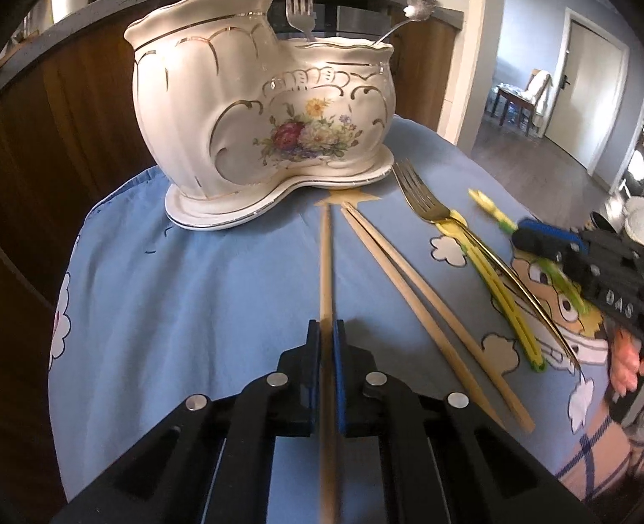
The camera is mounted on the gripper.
Estimate the distance that separates the point at 278,83 and the blue cartoon cloth at 201,293. Reply in plain English.
roughly 0.126 metres

What distance separates the point at 496,90 from the camera? Reply in plain English.
It's roughly 2.082 metres from the lens.

Along the viewing direction, how far away is the blue cartoon cloth at 201,293? Reply in plain English.
About 0.140 metres.

Range to the gold fork at 423,201? Reply in plain English.
About 0.192 metres.

Work out how far the cream floral ceramic utensil holder at 259,112 is from the camera's viewpoint. Reply in plain English.
Its depth is about 0.114 metres.

how far is the gold fork at 423,201 from the cream floral ceramic utensil holder at 259,112 in real life
Reply in plain English.
It comes to 0.140 metres.

Tell me how far it is between the point at 110,287 and the point at 406,107. Reply in plain English.
That's roughly 0.970 metres.

